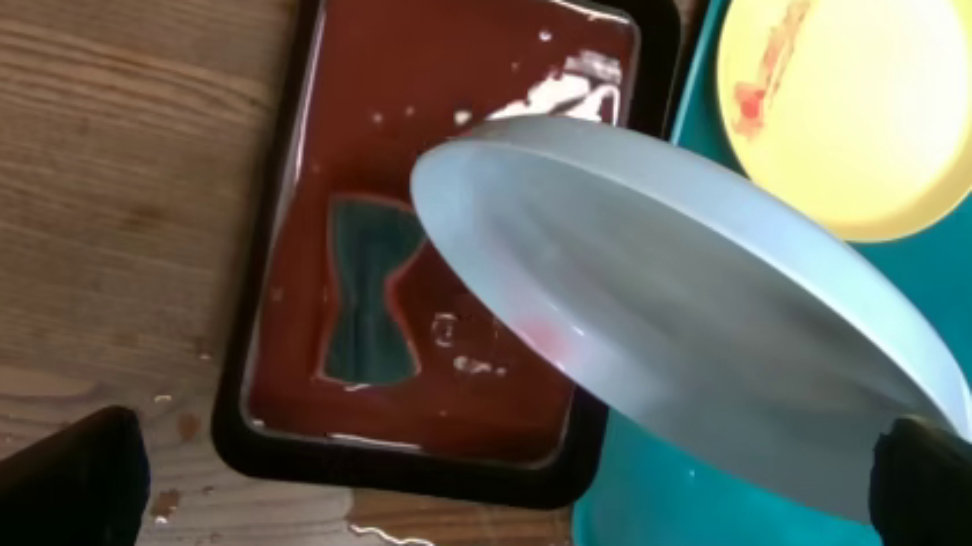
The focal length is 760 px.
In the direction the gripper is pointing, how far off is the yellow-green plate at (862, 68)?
The yellow-green plate at (862, 68): 35.6 cm.

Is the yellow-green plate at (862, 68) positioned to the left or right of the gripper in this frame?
Confirmed: right.

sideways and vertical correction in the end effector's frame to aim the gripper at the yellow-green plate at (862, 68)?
Shift 20.6 cm to the right and 6.0 cm down.

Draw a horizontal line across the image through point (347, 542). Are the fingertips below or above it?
In the image, the fingertips are above point (347, 542).

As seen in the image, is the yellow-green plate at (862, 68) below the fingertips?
No.

